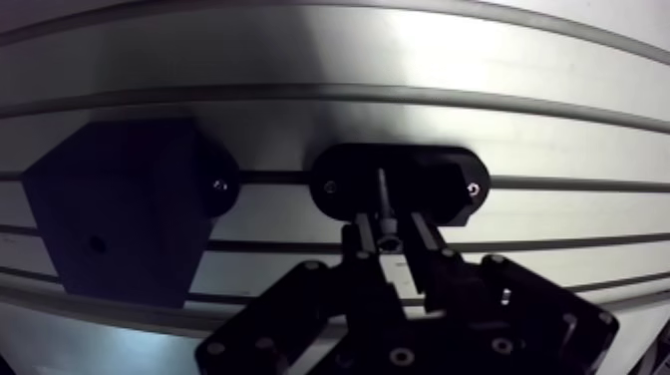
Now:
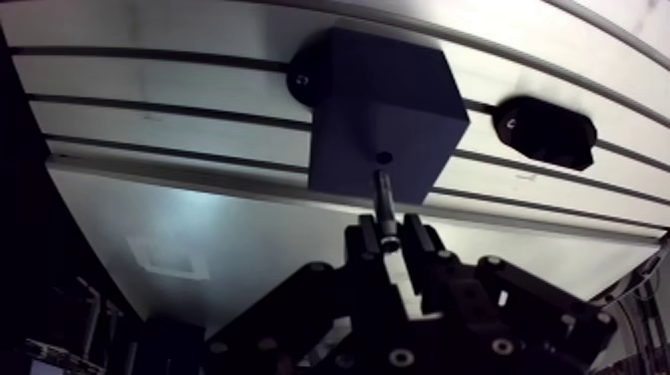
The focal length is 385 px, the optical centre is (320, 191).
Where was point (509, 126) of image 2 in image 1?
[328, 191]
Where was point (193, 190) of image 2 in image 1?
[57, 316]
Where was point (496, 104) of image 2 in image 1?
[301, 167]
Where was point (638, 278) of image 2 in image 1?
[665, 348]
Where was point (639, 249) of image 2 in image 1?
[653, 312]
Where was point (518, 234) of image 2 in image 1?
hidden
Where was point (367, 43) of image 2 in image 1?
[107, 128]
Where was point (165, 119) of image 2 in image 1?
[17, 241]
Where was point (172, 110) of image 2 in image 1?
[20, 232]
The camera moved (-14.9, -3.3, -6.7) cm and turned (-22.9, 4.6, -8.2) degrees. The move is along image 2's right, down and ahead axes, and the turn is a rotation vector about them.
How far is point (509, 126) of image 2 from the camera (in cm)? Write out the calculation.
Same point in image 1: (328, 191)
Lens distortion: too large to triangulate
Depth by eye ≈ 26.1 cm
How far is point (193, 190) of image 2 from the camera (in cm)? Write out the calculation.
Same point in image 1: (57, 316)
Lens distortion: too large to triangulate
Depth by eye ≈ 33.2 cm
